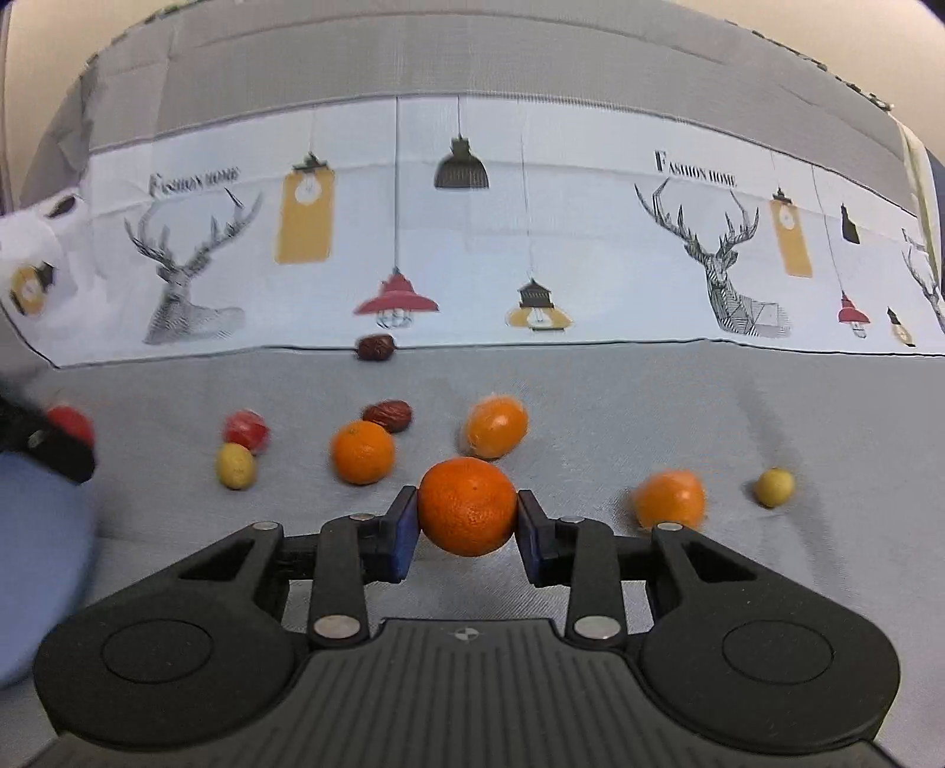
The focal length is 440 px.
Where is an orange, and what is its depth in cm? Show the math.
Pixel: (467, 505)
Opposite edges: (467, 456), (467, 556)
Size in pixels = 556 - 456 = 100 px
Actual size: about 3.1 cm
Depth = focal length * actual size / size in pixels = 440 * 3.1 / 100 = 13.6 cm
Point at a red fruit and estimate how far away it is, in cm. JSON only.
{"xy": [244, 428], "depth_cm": 25.2}
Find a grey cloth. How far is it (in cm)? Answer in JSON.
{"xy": [615, 412], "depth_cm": 30.2}
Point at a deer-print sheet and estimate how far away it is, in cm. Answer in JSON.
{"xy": [444, 220], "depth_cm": 42.8}
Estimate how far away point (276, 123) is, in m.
0.400
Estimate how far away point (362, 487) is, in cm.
24.0
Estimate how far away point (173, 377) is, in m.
0.323
